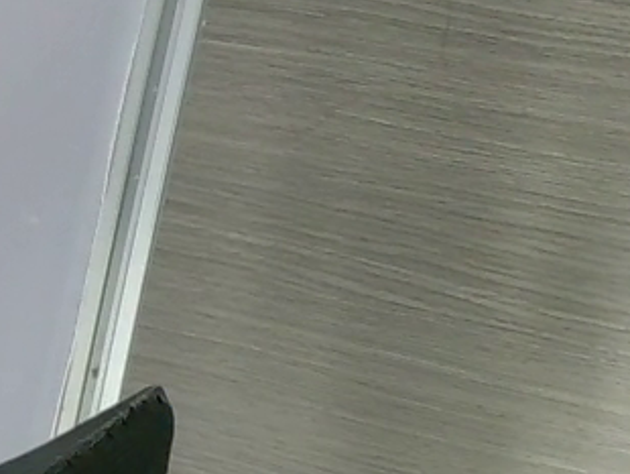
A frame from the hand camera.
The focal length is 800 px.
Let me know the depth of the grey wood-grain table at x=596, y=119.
roughly 34.9 centimeters
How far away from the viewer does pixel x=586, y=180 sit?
roughly 34.8 centimeters
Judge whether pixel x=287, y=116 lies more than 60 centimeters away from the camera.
no
